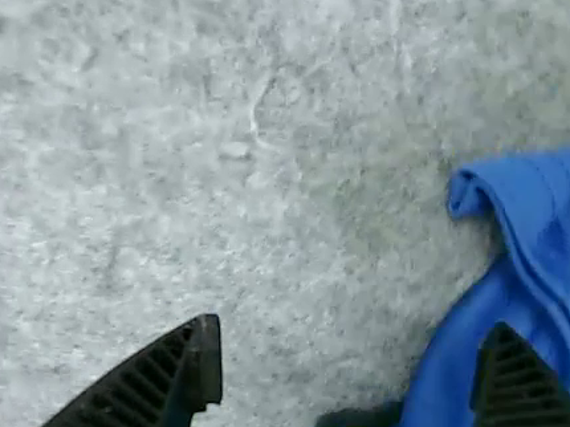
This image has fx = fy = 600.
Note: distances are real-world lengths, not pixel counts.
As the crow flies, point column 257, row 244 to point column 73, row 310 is 2.3 inches.
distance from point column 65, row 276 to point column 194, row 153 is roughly 2.1 inches
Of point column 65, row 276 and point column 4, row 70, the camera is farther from point column 65, row 276.
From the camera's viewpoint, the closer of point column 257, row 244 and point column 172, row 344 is point column 172, row 344.
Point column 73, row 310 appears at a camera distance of 6.9 inches.
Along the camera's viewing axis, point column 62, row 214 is 6.4 inches out.
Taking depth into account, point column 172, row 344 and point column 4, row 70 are 3.2 inches apart.
